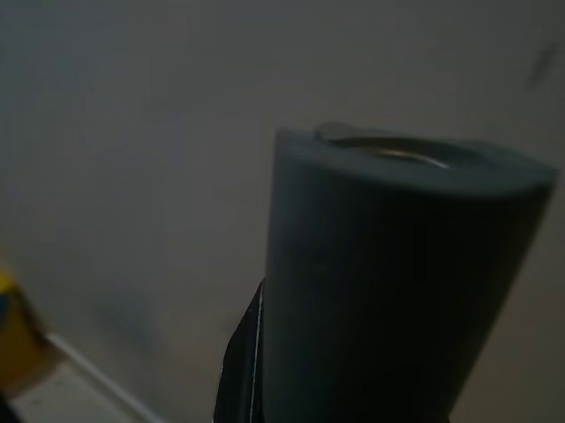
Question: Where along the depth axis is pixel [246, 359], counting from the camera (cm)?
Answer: About 7.0 centimeters.

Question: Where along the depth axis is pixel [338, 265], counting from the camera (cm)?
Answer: About 9.1 centimeters.

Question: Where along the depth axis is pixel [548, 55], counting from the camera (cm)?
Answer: About 16.1 centimeters.

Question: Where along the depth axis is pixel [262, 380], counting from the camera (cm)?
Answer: About 7.0 centimeters.

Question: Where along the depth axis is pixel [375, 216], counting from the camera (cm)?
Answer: About 10.1 centimeters.

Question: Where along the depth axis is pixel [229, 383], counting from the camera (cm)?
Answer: About 6.8 centimeters.

